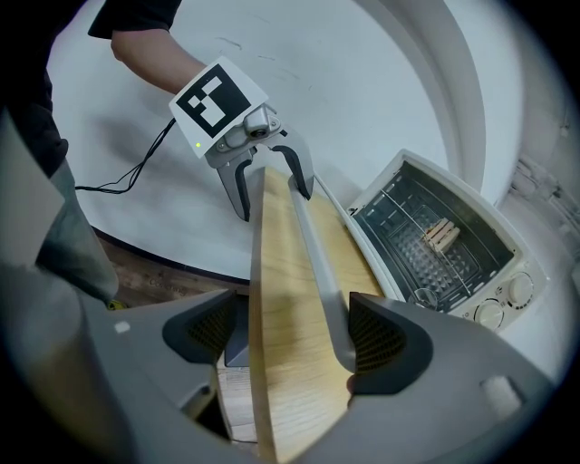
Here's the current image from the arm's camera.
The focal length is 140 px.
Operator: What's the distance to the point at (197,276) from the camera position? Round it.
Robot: 27 inches.
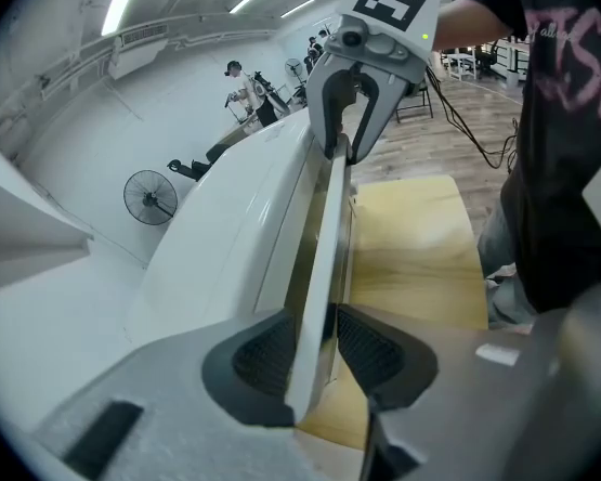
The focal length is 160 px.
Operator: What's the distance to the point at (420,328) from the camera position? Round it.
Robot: 2 inches.
